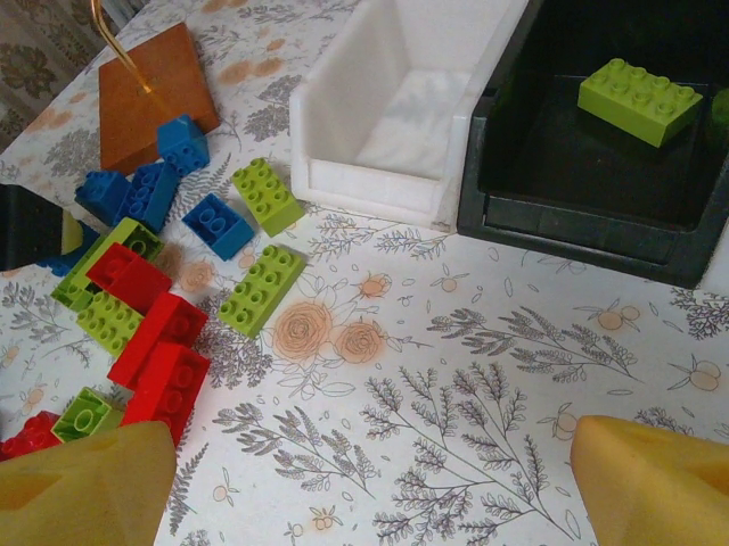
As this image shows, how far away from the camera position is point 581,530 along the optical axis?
0.635ft

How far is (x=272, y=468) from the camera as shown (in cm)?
24.7

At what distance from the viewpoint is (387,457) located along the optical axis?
0.763 feet

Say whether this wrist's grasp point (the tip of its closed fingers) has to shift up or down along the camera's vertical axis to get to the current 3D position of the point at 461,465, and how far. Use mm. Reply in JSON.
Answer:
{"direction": "down", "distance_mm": 61}

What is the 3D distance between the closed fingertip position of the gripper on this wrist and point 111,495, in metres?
0.05

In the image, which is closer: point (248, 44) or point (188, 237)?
point (188, 237)

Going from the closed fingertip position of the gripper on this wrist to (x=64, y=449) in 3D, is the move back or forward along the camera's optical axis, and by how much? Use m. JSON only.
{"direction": "back", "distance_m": 0.017}

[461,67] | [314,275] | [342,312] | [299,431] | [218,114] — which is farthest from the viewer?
[218,114]

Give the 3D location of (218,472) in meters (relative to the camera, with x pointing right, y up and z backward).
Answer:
(-0.086, -0.115, -0.255)

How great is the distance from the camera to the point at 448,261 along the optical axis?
0.925ft

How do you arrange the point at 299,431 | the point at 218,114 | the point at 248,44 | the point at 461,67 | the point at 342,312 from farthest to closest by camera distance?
the point at 248,44, the point at 218,114, the point at 461,67, the point at 342,312, the point at 299,431

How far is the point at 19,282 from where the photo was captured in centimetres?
39.8

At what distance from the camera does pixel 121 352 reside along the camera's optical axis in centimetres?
29.5

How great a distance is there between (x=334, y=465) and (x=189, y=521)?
89 millimetres

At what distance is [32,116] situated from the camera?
0.62 metres

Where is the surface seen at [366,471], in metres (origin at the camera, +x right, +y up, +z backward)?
(-0.001, -0.104, -0.232)

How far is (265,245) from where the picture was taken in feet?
1.09

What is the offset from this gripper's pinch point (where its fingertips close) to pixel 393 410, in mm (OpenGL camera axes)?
(13, -40, -151)

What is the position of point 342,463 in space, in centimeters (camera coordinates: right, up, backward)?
(-1.4, -10.2, -23.8)

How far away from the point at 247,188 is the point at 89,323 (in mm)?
149

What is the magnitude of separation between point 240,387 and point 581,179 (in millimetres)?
253

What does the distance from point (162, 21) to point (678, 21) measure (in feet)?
1.99

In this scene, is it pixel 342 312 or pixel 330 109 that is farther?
pixel 330 109

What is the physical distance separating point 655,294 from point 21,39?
0.79 metres

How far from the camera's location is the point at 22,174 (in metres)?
0.50

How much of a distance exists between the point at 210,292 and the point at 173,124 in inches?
6.86

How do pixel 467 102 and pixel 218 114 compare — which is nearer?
pixel 467 102
